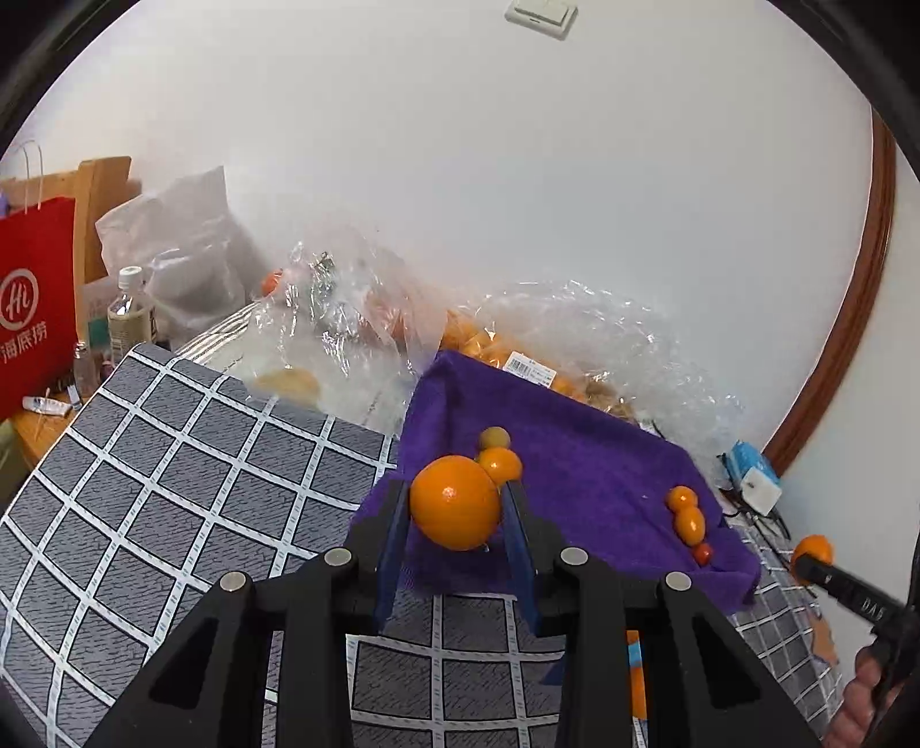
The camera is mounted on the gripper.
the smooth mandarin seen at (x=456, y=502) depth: 10 centimetres.
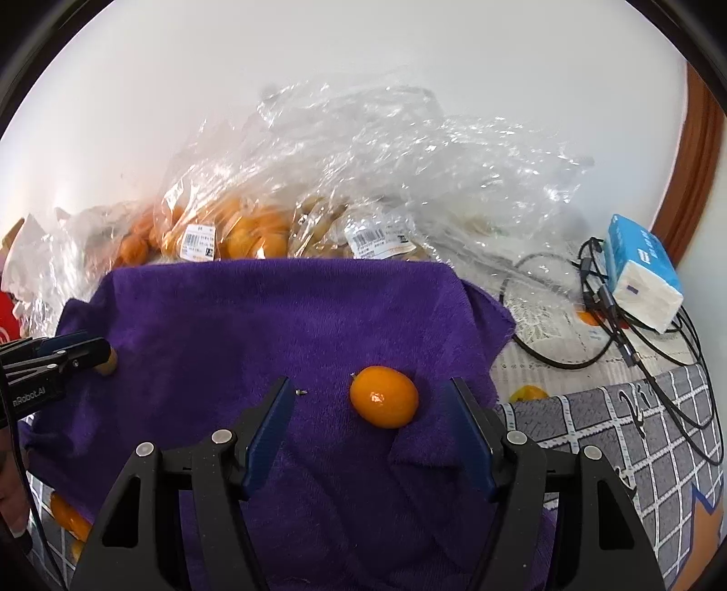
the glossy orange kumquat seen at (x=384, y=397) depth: 13 centimetres.
